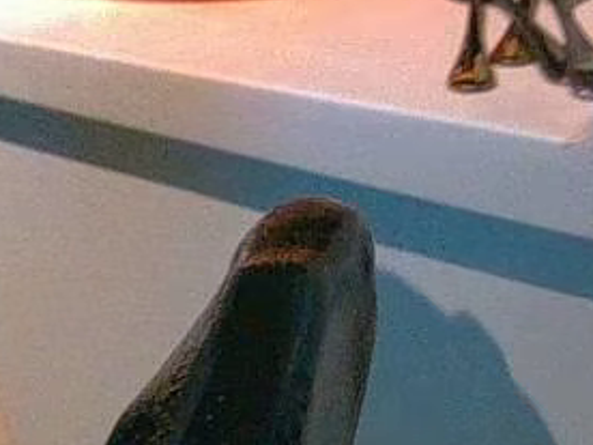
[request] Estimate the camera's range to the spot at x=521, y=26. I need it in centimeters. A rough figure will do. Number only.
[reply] 37
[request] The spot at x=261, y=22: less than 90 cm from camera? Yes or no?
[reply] yes
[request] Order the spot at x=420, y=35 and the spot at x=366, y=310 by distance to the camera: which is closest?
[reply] spot at x=366, y=310
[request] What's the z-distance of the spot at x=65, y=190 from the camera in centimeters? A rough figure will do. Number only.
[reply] 55
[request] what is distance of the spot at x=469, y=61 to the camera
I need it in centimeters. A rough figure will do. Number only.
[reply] 36
